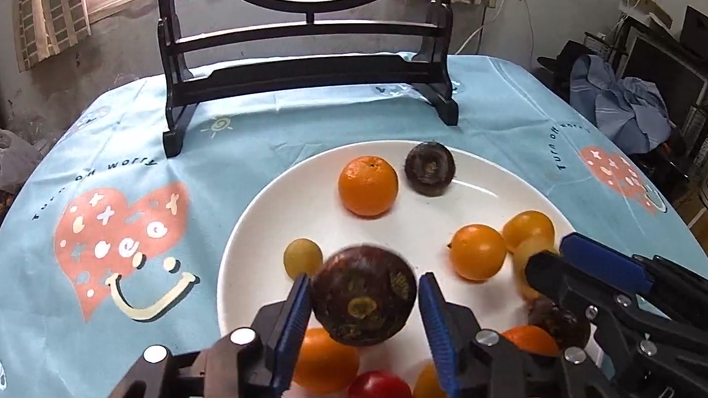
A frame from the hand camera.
<question>Which side of the image, right or left, is nearer to the white plate at (493, 185)?
A: left B: right</question>
<answer>B</answer>
<question>If the photo were flipped horizontally, which side would the white plate at (493, 185) be on, left or right?
A: left B: right</question>
<answer>A</answer>
